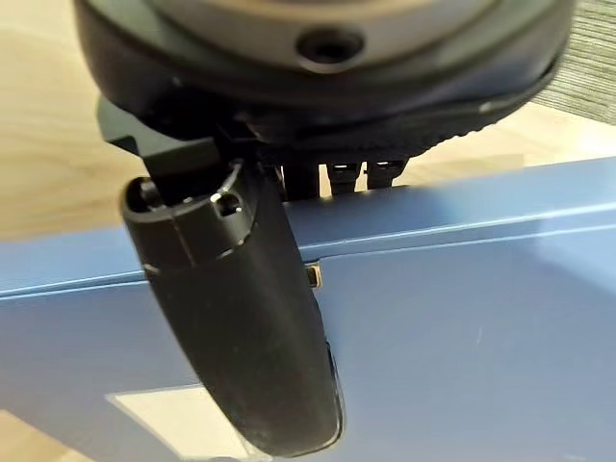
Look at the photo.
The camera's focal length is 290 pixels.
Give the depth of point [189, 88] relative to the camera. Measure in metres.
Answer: 0.054 m
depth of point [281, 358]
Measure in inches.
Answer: 3.1 in
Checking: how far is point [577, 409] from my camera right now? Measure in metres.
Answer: 0.151 m
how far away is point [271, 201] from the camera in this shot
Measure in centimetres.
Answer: 7.2 cm
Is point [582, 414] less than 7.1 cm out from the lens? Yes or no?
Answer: No
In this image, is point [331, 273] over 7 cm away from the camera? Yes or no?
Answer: Yes
